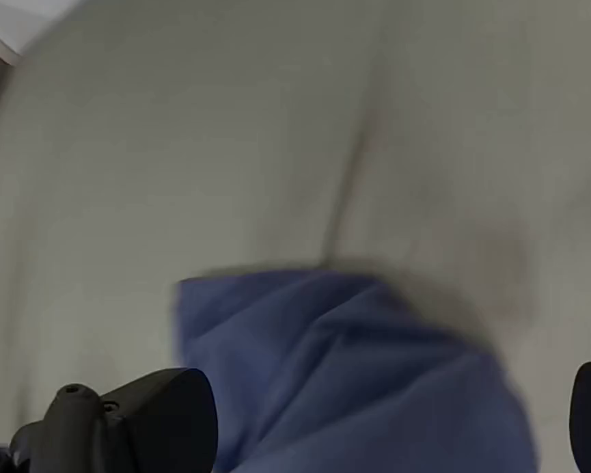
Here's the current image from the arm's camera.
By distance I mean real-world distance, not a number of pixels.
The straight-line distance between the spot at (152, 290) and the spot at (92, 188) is fourteen centimetres.
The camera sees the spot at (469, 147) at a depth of eighteen centimetres.
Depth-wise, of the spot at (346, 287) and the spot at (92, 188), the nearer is the spot at (346, 287).
